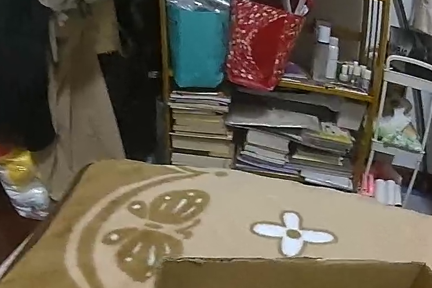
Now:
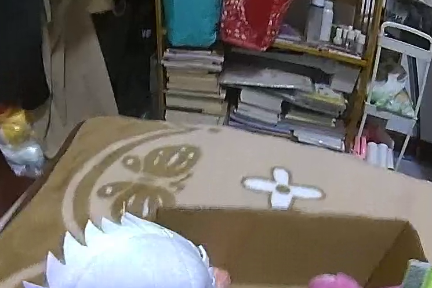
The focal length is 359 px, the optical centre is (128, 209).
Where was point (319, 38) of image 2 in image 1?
[325, 76]
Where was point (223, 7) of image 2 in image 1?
[229, 46]
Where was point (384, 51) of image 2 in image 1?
[389, 86]
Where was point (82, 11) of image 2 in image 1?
[89, 52]
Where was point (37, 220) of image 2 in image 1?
[39, 267]
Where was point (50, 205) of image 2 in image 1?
[53, 252]
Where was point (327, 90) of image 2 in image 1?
[334, 129]
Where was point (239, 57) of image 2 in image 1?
[246, 97]
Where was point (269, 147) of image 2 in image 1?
[278, 190]
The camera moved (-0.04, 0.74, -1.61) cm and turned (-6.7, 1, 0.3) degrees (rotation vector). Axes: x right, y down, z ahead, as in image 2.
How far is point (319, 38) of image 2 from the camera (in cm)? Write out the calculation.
Same point in image 1: (325, 76)
Lens distortion: too large to triangulate
Depth by eye ≈ 94.4 cm
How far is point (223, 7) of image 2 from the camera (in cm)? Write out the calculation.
Same point in image 1: (229, 46)
Lens distortion: too large to triangulate
Depth by eye ≈ 88.1 cm
